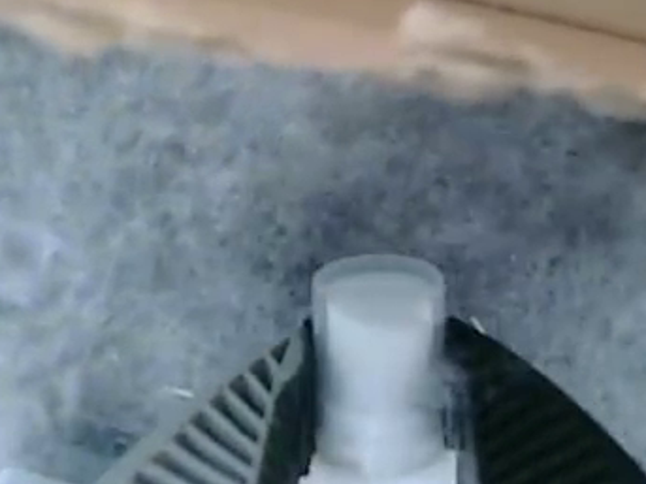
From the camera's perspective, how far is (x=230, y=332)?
0.423 feet

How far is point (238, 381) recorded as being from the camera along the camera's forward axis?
11.4 centimetres

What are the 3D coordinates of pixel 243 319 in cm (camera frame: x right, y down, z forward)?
(-1.2, 1.2, 12.8)

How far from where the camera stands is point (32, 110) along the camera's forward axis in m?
0.120

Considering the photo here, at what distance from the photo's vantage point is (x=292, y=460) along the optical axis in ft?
0.358

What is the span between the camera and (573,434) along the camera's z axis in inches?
3.87

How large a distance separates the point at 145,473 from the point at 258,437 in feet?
0.045

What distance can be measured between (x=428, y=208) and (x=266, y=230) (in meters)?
0.024

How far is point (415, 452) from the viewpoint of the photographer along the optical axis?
0.395ft

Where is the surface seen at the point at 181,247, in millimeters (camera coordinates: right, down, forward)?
(-20, 1, 125)

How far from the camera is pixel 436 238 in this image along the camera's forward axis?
0.124 metres

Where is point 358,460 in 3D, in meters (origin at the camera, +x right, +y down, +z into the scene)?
(0.005, 0.031, 0.121)

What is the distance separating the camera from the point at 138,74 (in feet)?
0.387

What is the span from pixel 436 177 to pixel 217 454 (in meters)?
0.048

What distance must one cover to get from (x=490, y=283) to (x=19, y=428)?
0.244 feet

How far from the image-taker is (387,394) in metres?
0.117

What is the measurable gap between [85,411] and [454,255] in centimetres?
6.1

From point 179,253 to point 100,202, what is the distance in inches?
0.50
